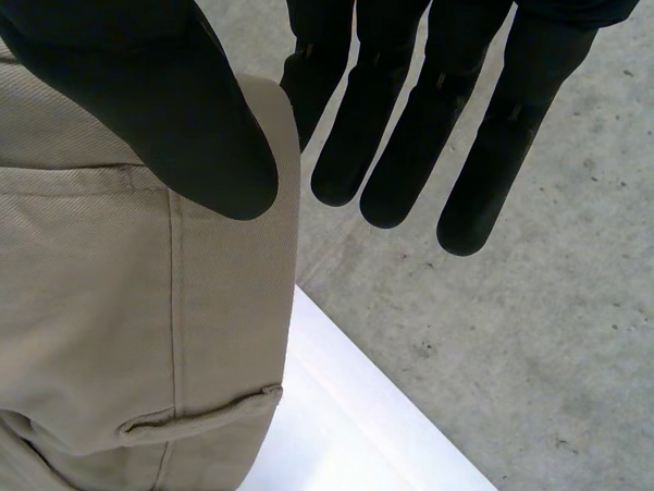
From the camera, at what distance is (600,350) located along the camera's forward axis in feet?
1.761

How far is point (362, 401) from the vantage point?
556mm

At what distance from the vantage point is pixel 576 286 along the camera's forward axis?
0.549 meters

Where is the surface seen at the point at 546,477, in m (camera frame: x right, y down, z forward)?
(0.288, 0.304, 0.558)

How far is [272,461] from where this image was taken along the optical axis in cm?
41.2

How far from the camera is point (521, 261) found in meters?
0.576

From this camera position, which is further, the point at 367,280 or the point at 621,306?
the point at 367,280

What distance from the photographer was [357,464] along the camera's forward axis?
469mm

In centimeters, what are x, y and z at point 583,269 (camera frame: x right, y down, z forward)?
(33.0, 3.1, 54.6)

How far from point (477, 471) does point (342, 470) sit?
0.238 meters

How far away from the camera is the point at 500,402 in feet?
1.911

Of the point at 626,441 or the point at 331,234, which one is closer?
the point at 626,441

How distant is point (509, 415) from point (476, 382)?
0.058m

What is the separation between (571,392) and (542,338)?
0.075 metres

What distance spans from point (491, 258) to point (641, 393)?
0.779 feet

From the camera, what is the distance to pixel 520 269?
0.576 m

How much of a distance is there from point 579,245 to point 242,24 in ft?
2.160

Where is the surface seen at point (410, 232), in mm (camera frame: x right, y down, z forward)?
(124, -20, 637)

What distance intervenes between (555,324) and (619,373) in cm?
9.0

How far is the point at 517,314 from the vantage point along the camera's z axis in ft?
1.892
